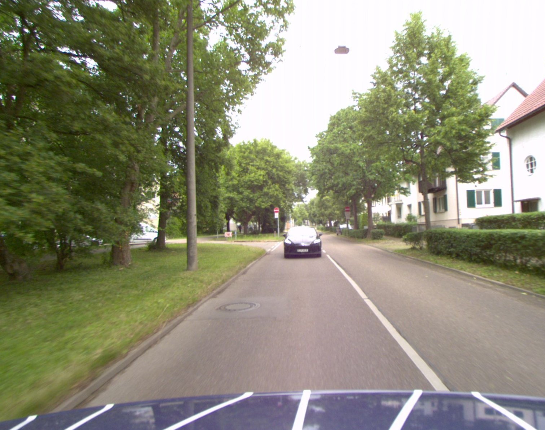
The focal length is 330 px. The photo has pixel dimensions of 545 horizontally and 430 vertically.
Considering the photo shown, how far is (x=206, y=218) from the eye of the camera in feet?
69.6

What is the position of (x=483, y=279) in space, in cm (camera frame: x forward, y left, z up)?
(817, -568, -174)

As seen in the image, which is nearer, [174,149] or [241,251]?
[241,251]

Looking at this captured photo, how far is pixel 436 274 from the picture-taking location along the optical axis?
10.1m

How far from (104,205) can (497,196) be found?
25287 millimetres

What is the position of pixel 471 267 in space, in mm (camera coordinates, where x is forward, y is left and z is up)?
(9905, -6458, -1702)

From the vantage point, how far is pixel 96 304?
7622 millimetres

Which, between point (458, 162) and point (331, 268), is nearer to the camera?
point (331, 268)

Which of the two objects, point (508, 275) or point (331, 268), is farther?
point (331, 268)

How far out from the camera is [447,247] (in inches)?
448

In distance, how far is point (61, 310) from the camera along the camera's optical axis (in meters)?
7.11

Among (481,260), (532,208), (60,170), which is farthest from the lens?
(532,208)

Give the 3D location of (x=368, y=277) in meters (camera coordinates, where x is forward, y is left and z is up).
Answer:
(9.93, -3.05, -1.95)

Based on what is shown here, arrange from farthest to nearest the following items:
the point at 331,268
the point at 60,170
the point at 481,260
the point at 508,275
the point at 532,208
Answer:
the point at 532,208
the point at 331,268
the point at 481,260
the point at 508,275
the point at 60,170

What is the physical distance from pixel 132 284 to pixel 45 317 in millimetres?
3309

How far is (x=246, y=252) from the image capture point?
62.6 ft

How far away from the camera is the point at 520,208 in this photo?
16.5 m

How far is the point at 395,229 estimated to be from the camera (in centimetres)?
3215

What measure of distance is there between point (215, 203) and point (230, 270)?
36.8 feet

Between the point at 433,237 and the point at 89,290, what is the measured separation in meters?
11.6

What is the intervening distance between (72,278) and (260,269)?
627 cm

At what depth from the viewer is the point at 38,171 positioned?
6396 millimetres

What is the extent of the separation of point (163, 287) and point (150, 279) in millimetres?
2026
